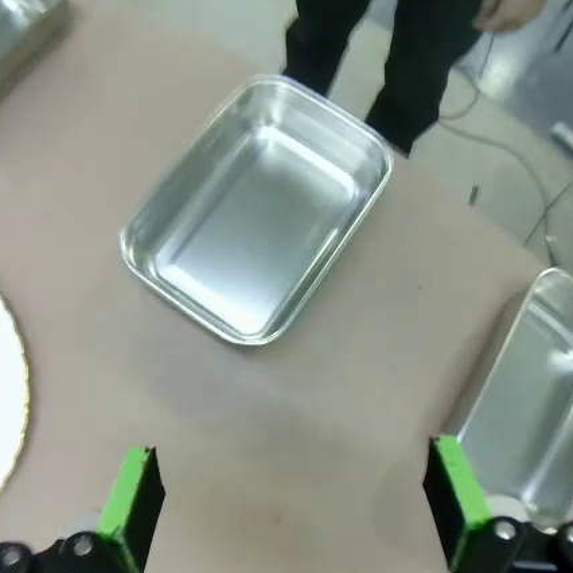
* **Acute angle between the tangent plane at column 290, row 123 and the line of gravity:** 12 deg
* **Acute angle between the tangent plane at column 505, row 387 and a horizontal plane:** 1 deg
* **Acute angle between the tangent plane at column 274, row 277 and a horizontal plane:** 4 deg
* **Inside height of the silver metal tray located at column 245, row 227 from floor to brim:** 0.05 meters
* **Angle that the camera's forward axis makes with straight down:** 16 deg
